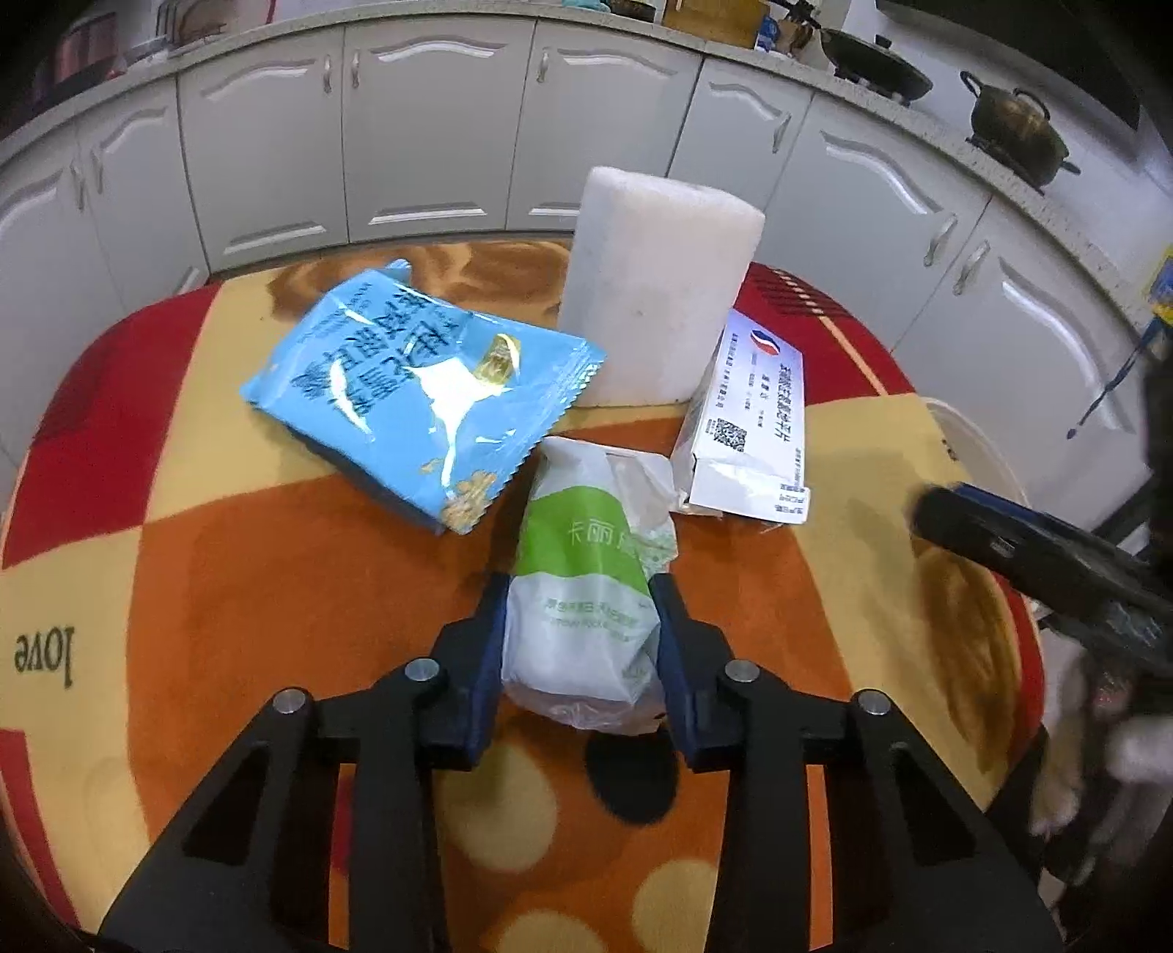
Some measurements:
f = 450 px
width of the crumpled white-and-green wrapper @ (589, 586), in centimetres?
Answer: 3.3 centimetres
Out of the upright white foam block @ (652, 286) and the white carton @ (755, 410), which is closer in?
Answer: the upright white foam block
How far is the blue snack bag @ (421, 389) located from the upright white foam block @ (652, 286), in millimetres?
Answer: 78 millimetres
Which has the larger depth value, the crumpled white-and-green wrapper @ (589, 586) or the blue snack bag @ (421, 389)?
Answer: the blue snack bag
